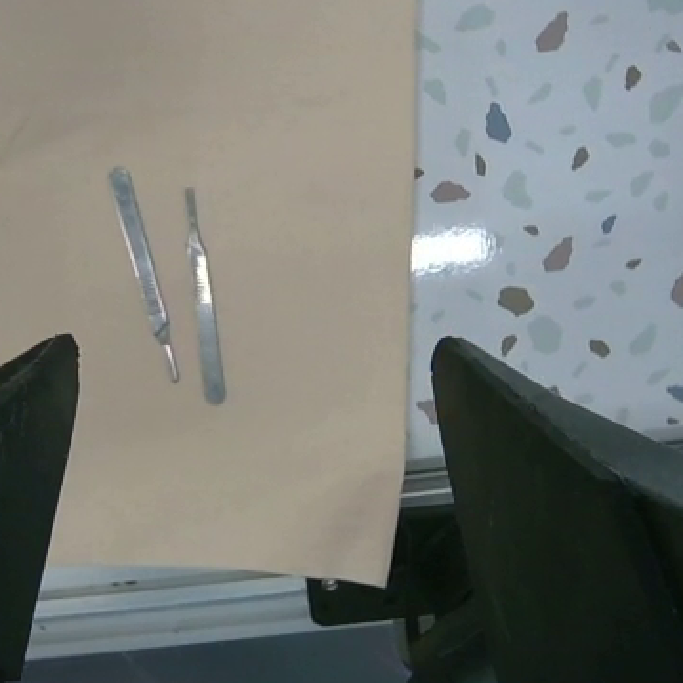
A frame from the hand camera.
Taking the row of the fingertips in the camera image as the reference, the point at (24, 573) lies below it.
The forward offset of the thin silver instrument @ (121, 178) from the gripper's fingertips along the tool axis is 211 mm.
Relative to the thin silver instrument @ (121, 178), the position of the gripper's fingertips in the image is lower.
